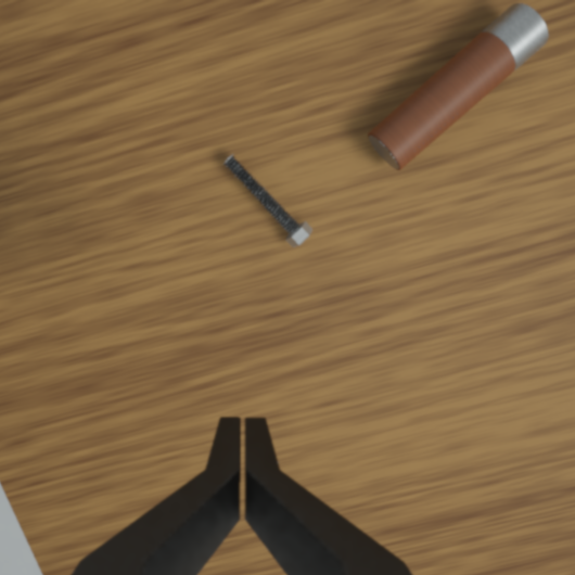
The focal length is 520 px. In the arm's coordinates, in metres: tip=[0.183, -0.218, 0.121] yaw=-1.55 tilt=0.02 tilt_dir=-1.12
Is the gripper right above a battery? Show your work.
Battery: pixel (459, 85)
Where the gripper would land: (238, 311)
Error right in the image ≈ 0.076 m
Error up in the image ≈ 0.088 m
Image right, in the arm's axes = (cos(yaw), sin(yaw)) = (cos(-1.55), sin(-1.55)) = (0.021, -1.000)
Image up, in the arm's axes = (-sin(yaw), cos(yaw)) = (1.000, 0.021)
Move = error right * image right + error up * image up = 0.076 * (0.021, -1.000) + 0.088 * (1.000, 0.021) = (0.090, -0.074) m
Target = tip + move = (0.183, -0.218) + (0.090, -0.074) = (0.273, -0.292) m
Distance to move = sqrt(0.090^2 + (-0.074)^2) = 0.117 m
Lined up (within 0.02 m)? 0.117 >= 0.02, so no
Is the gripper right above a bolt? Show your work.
Bolt: pixel (270, 204)
Where the gripper would land: (238, 311)
Error right in the image ≈ 0.012 m
Error up in the image ≈ 0.046 m
Image right, in the arm's axes = (cos(yaw), sin(yaw)) = (cos(-1.55), sin(-1.55)) = (0.021, -1.000)
Image up, in the arm's axes = (-sin(yaw), cos(yaw)) = (1.000, 0.021)
Move = error right * image right + error up * image up = 0.012 * (0.021, -1.000) + 0.046 * (1.000, 0.021) = (0.046, -0.011) m
Target = tip + move = (0.183, -0.218) + (0.046, -0.011) = (0.229, -0.229) m
Distance to move = sqrt(0.046^2 + (-0.011)^2) = 0.047 m
Lined up (within 0.02 m)? 0.047 >= 0.02, so no
